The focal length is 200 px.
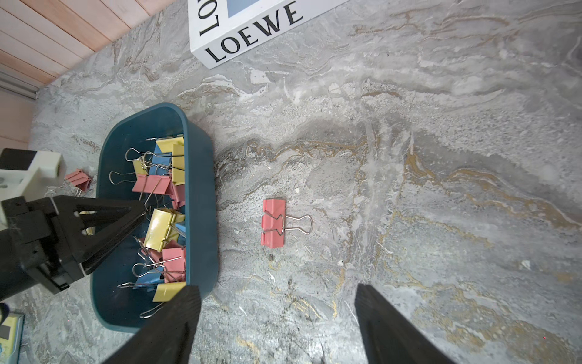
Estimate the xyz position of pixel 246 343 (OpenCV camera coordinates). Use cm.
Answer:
(-3.8, 17.9, 23.9)

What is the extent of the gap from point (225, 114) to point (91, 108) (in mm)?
371

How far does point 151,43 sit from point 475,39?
503 millimetres

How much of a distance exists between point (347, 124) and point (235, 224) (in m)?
0.181

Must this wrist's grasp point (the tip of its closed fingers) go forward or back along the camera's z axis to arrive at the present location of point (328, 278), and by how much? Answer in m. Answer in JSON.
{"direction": "forward", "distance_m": 0.122}

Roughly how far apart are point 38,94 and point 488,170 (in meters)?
0.978

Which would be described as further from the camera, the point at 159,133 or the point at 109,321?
the point at 159,133

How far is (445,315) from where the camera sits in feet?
0.581

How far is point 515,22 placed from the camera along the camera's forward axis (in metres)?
0.189

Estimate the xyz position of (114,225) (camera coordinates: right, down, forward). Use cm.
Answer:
(-18.0, 4.7, 22.2)

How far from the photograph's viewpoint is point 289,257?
0.236 meters

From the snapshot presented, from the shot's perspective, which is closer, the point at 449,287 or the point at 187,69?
the point at 449,287

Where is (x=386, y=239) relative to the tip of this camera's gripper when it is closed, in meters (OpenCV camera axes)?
(0.106, 0.005, 0.107)

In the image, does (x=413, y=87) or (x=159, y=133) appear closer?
(x=413, y=87)

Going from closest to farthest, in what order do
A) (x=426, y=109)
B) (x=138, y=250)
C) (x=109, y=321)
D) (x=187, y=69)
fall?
(x=426, y=109), (x=109, y=321), (x=138, y=250), (x=187, y=69)

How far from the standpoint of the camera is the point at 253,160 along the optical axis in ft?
0.895

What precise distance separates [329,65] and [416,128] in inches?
4.84

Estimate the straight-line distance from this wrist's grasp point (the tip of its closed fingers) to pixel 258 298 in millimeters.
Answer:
170

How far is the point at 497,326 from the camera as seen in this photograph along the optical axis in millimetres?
164

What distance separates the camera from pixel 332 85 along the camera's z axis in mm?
247

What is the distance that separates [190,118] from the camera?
32.9 cm

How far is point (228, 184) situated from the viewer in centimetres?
28.3

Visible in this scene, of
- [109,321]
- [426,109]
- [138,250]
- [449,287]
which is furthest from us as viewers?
[138,250]

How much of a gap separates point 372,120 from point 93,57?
63.8cm

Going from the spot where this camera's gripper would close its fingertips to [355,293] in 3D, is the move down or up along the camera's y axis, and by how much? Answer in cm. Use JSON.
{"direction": "down", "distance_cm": 5.7}

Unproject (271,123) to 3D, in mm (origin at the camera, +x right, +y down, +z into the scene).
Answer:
(-11, -70, 271)

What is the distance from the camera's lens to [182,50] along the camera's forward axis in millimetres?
362
